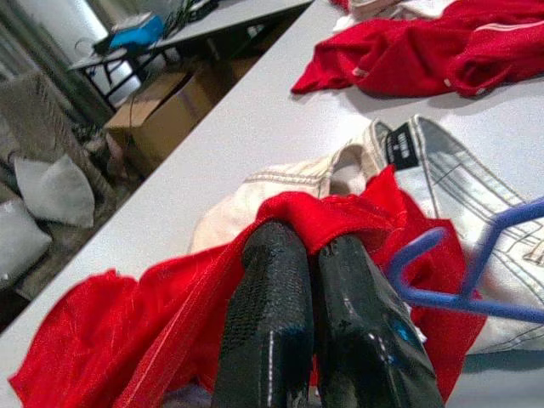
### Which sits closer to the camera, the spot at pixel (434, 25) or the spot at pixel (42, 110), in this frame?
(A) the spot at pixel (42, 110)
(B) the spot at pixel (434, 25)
(B)

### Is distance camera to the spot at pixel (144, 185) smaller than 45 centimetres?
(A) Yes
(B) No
(B)

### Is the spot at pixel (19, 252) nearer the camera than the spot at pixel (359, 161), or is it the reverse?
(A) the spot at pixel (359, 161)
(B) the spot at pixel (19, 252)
(A)

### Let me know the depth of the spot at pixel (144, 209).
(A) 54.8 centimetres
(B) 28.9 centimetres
(A)

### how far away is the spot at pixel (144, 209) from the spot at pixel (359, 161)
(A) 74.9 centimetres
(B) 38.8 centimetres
(B)

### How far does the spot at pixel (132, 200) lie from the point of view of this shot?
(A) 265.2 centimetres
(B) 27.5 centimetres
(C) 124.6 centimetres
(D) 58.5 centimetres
(D)

